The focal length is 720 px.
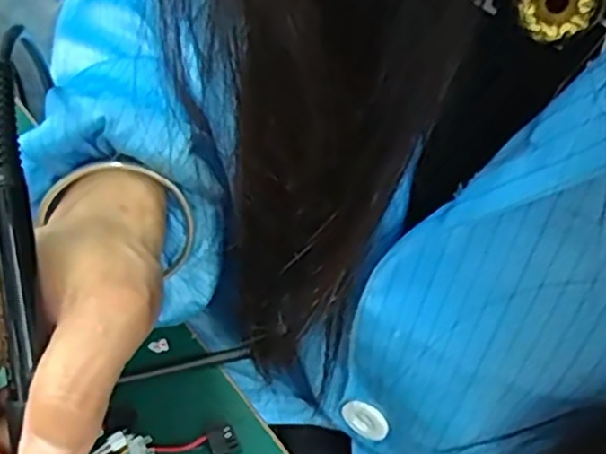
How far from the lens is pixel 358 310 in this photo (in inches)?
8.94

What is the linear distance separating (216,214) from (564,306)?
0.449ft

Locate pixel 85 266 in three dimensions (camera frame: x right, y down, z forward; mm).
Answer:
(-66, 11, 210)

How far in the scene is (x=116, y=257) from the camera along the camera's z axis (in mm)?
219

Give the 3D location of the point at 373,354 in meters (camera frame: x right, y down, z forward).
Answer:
(0.022, 0.042, 0.238)

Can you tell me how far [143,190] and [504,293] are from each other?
13.4 centimetres

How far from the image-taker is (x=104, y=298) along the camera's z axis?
200 mm

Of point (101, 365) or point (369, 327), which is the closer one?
point (101, 365)

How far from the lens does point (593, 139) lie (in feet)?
0.552

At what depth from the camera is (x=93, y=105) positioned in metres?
0.257

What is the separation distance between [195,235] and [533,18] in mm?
149

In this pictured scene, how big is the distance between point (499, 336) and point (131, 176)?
144 mm

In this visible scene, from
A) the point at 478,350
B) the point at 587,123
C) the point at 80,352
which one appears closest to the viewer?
the point at 587,123

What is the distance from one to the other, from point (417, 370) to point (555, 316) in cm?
4.6

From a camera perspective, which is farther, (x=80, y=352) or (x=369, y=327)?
(x=369, y=327)

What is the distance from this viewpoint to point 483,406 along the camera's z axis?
0.232 m

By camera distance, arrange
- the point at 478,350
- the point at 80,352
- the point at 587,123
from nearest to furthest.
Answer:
the point at 587,123
the point at 80,352
the point at 478,350

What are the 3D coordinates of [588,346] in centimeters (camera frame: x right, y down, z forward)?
(7.5, 3.3, 20.3)

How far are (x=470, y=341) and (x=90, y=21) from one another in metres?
0.258

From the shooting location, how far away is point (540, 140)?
0.572 feet

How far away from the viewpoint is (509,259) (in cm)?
20.2

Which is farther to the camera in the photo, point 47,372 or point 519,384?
point 519,384

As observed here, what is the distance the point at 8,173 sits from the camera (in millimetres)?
188
